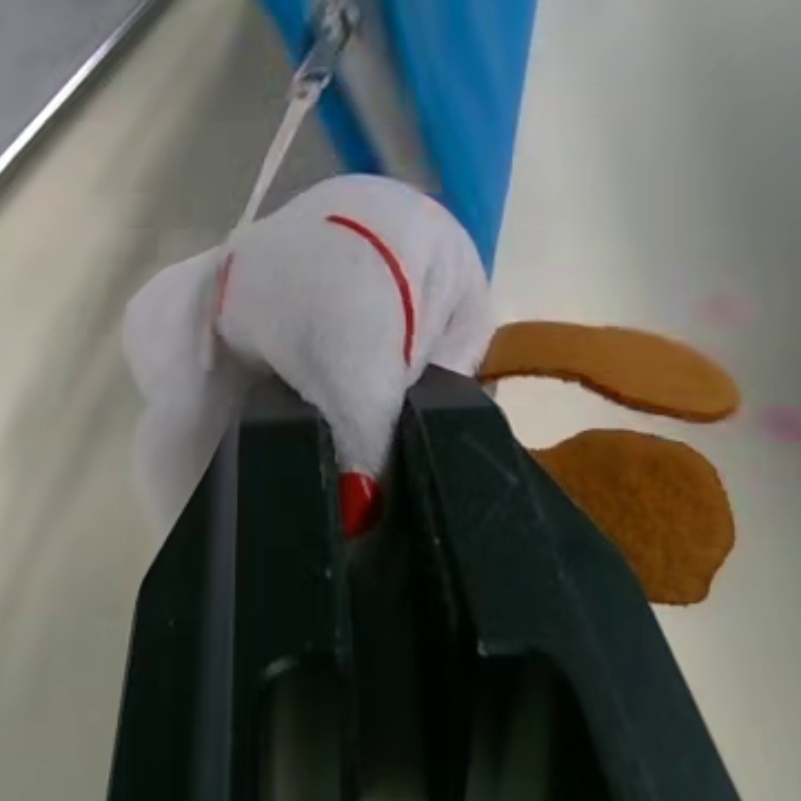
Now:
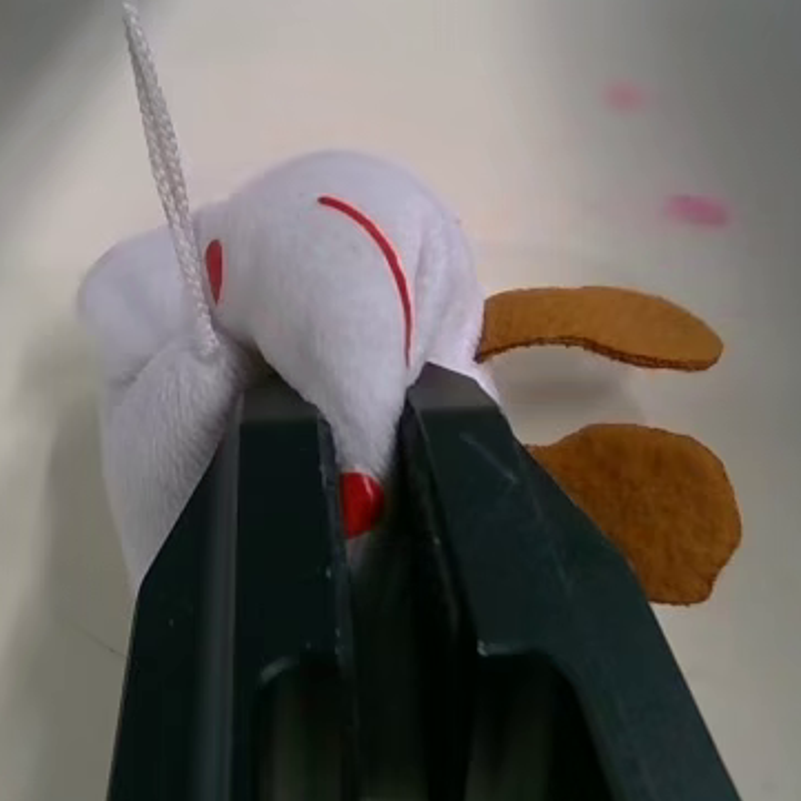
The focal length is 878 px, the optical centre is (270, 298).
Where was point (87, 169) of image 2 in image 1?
hidden
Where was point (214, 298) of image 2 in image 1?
moved
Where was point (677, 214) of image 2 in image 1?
[780, 422]
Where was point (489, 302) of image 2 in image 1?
on the gripper
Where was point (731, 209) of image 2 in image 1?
out of view
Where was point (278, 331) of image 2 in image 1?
moved
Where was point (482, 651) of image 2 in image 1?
on the gripper
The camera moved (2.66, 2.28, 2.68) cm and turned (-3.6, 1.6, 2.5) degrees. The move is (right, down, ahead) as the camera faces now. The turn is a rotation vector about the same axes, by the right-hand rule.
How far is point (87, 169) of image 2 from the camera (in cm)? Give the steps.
In image 1: hidden, so can't triangulate
Estimated depth ~ 16.6 cm
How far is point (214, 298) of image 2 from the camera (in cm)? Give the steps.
In image 1: it moved, so can't triangulate
Estimated depth ~ 9.7 cm
